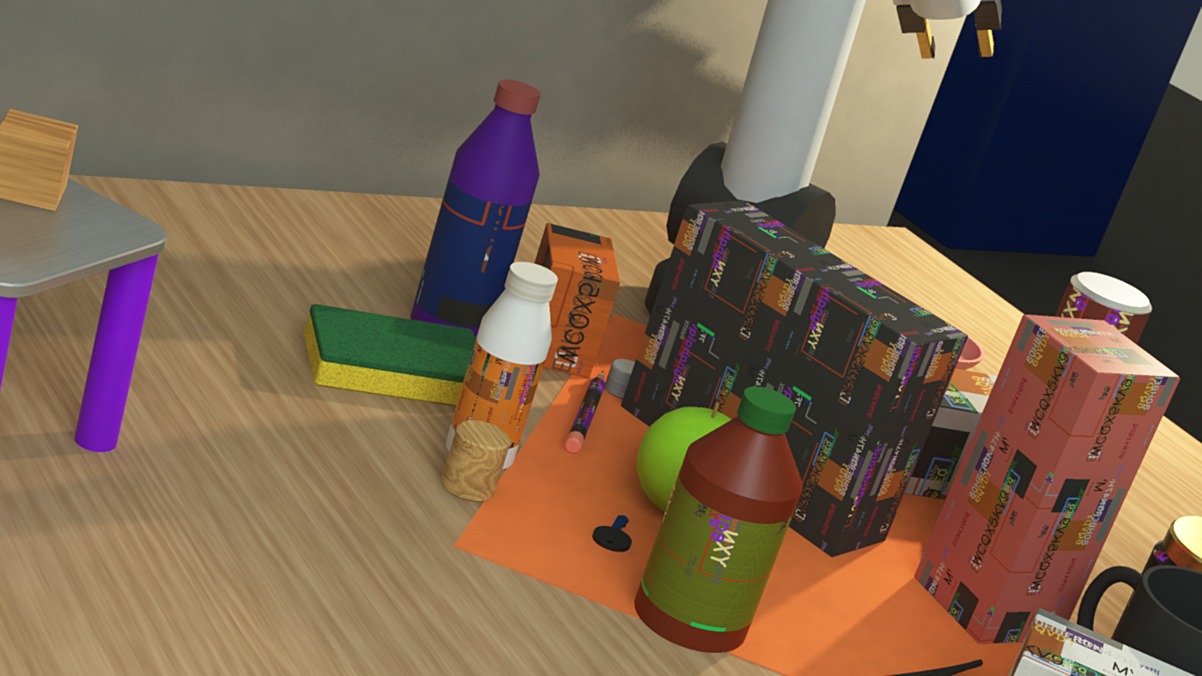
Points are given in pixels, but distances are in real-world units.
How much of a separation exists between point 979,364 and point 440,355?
1.807ft

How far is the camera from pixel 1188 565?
118.8 centimetres

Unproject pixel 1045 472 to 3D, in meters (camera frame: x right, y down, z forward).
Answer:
(0.264, 0.080, 1.166)

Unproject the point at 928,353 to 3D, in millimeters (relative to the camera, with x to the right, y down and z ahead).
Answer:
(202, 9, 1210)

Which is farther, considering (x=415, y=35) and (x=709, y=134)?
(x=709, y=134)

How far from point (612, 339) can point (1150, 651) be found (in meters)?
0.504

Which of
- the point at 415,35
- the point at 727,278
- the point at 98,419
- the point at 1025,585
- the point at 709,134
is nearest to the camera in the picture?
the point at 98,419

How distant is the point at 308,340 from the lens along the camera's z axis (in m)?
1.303

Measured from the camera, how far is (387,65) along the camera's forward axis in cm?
158.8

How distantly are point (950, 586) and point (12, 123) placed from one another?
2.058ft

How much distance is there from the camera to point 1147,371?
1.160 metres

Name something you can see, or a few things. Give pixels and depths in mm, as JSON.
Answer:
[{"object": "key", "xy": [613, 535], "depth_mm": 1192}, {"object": "box", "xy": [1043, 475], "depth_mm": 1167}]

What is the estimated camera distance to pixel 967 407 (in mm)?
1357

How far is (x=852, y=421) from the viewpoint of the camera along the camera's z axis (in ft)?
4.043

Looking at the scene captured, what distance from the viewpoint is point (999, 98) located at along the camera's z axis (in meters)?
4.186

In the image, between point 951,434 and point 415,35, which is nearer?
point 951,434

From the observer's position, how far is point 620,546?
1.182m

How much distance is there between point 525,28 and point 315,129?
0.647 feet
